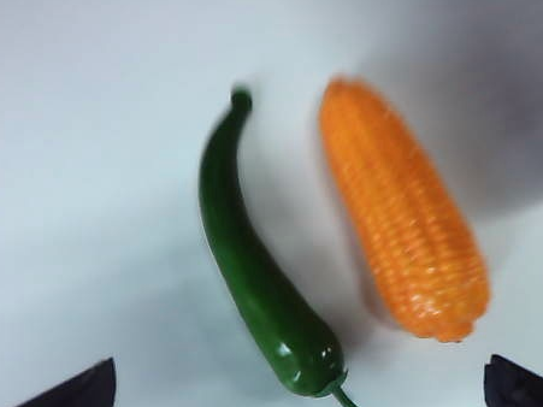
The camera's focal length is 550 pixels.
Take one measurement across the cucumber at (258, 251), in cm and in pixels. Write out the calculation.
Real size ~ 14.1 cm
Edge pixels: (214, 127), (310, 396)
Size in pixels = sqrt((310 - 214)**2 + (396 - 127)**2) = 286 px
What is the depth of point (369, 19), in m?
0.306
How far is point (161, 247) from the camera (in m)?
0.280
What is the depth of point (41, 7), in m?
0.307
